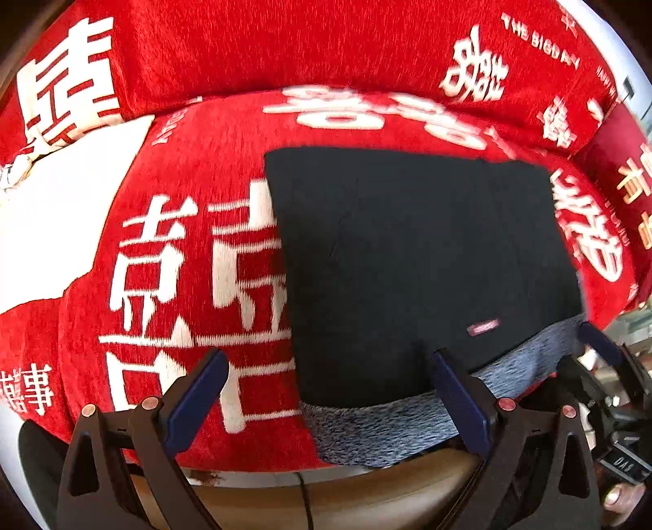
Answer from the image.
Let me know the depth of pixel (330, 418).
Its depth is about 10.8 centimeters.
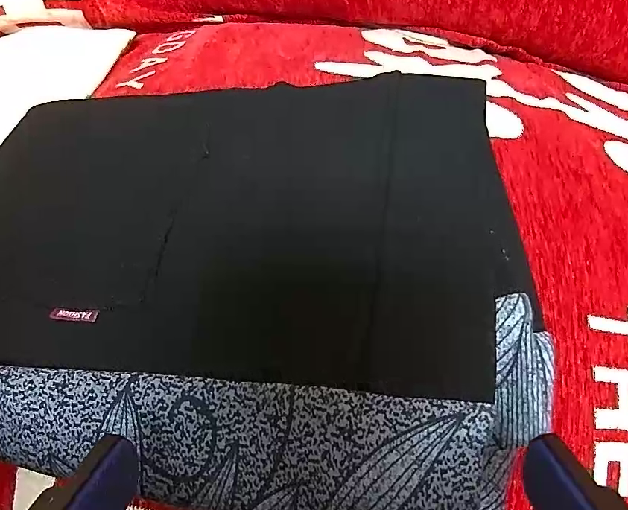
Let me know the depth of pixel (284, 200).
Its depth is about 17.2 centimeters.
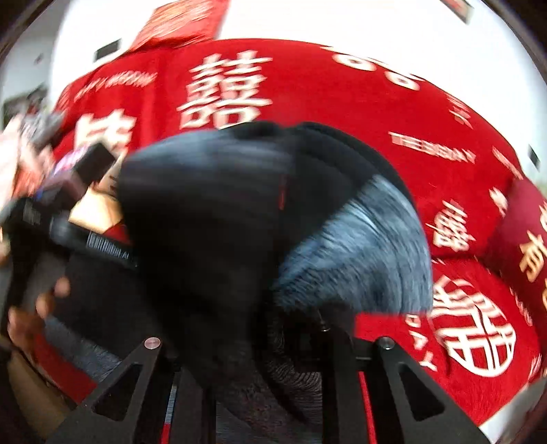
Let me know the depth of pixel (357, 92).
Its depth is about 43.9 centimeters.
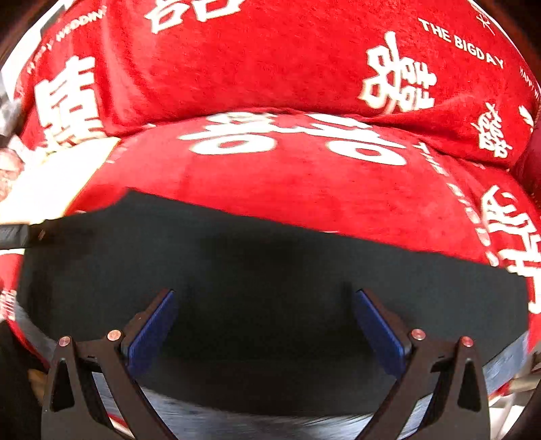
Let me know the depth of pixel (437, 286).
Its depth is about 11.6 centimeters.
